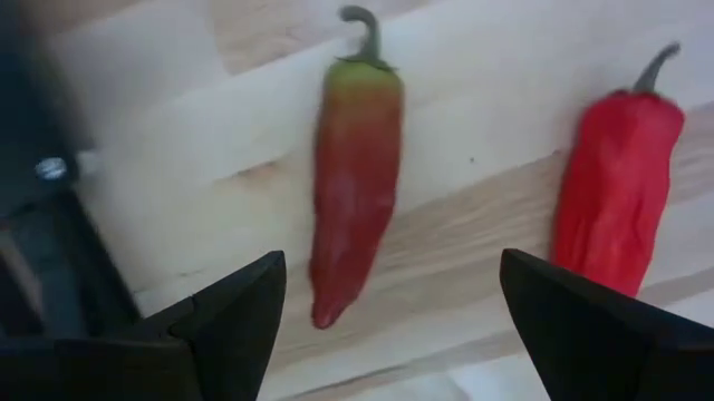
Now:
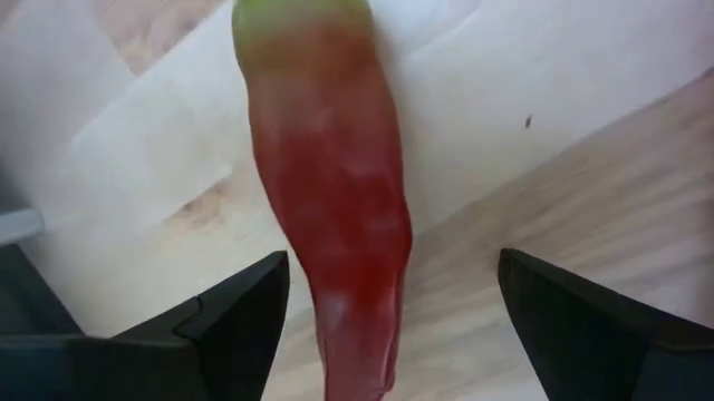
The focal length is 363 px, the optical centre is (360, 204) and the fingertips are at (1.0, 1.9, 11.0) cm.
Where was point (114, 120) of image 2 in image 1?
[200, 101]
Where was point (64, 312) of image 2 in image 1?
[96, 238]
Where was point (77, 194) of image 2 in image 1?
[146, 148]
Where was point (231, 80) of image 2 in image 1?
[302, 99]
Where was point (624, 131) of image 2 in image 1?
[515, 174]
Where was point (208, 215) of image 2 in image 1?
[257, 182]
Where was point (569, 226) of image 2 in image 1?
[479, 221]
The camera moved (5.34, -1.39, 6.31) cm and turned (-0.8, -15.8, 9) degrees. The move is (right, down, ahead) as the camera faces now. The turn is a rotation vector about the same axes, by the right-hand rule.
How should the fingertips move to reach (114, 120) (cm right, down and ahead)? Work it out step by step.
Same point in image 1: (200, 101)
Lens distortion: small
Corrected for the turn = (200, 101) rotated by (0.8, 15.8, -9) degrees = (295, 121)
Shift in x = 295 - 114 = 181 px
Pixels from centre = 295 - 360 = -65 px
Depth = (focal length * move right - pixels from centre * move ahead) / shift = (363 * 5.34 - (-65) * 6.31) / 181 = (1938.42 - (-410.15)) / 181 = 2348.57 / 181 = 13.0 cm
Right of the camera = (x - centre x) * depth / focal length = (114 - 360) * 13.0 / 363 = -8.8 cm
Down from the camera = (y - centre y) * depth / focal length = (120 - 204) * 13.0 / 363 = -3.0 cm
From the fingertips = (right, down, depth) - fingertips = (-8.8, -3.0, 13.0) - (1.0, 1.9, 11.0) = (-9.8, -4.9, 2.0) cm
Would the fingertips close on that exact spot? no
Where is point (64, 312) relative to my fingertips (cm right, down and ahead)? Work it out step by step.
Same point in image 1: (96, 238)
Lens distortion: small
Corrected for the turn = (96, 238) rotated by (0.8, 15.8, -9) degrees = (233, 257)
Shift in x = 233 - 64 = 169 px
Pixels from centre = 233 - 360 = -127 px
Depth = (focal length * move right - pixels from centre * move ahead) / shift = (363 * 5.34 - (-127) * 6.31) / 169 = (1938.42 - (-801.37)) / 169 = 2739.79 / 169 = 16.2 cm
Right of the camera: about -13.4 cm
Down from the camera: about 4.9 cm
From the fingertips = (right, down, depth) - fingertips = (-13.4, 4.9, 16.2) - (1.0, 1.9, 11.0) = (-14.4, 3.0, 5.2) cm
Would the fingertips close on that exact spot? no
